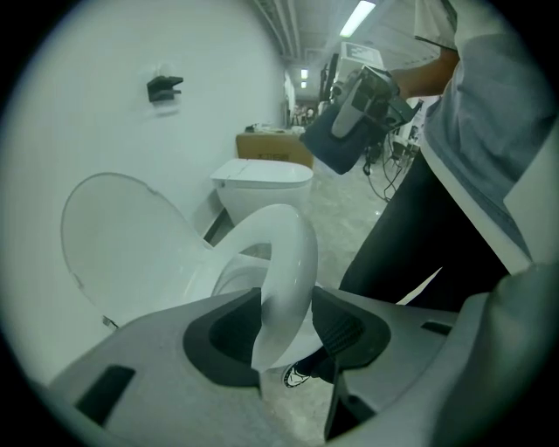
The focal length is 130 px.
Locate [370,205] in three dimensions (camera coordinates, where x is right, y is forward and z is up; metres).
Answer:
(1.056, 1.444, 0.223)

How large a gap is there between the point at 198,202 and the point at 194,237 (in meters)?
0.57

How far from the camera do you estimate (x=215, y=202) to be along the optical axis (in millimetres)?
1051

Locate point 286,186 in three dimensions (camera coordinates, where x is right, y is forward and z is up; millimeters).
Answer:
(16, 788, 228)

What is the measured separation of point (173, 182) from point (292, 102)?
14.561ft

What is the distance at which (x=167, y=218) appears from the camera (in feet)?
1.03

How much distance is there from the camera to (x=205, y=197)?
0.92 meters

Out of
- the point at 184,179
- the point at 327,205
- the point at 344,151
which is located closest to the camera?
the point at 344,151

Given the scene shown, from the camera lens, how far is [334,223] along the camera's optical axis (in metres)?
1.20

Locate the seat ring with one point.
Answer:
(293, 254)

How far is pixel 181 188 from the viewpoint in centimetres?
67.2

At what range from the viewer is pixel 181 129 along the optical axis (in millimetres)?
560

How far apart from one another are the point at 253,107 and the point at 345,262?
6.914ft

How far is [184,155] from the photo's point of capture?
2.116 ft

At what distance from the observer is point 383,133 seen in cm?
15.7

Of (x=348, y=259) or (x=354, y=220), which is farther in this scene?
(x=354, y=220)

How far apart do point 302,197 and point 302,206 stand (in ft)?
0.31

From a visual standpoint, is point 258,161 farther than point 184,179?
Yes
